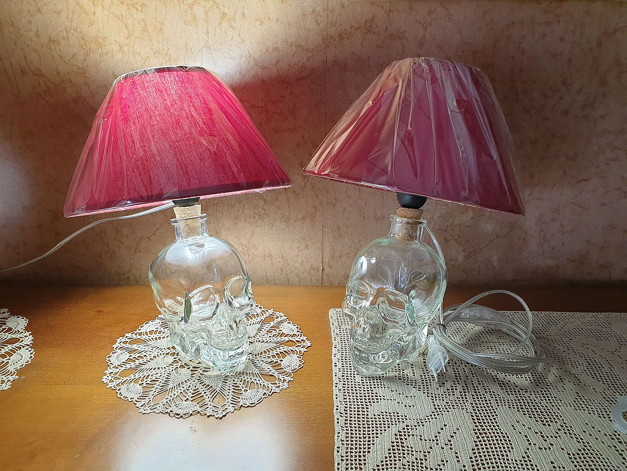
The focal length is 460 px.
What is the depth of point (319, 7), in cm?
68.8
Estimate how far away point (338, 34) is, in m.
0.697
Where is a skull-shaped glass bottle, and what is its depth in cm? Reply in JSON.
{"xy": [394, 295], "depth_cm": 56.5}
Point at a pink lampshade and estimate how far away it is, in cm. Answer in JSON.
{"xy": [170, 144], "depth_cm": 47.6}
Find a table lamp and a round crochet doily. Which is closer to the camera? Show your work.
Table lamp: pixel (416, 166), depth ~ 46.3 cm
Round crochet doily: pixel (196, 381), depth ~ 55.2 cm
Compare the depths: 46.3 < 55.2
Answer: table lamp
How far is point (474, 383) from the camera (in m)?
0.551
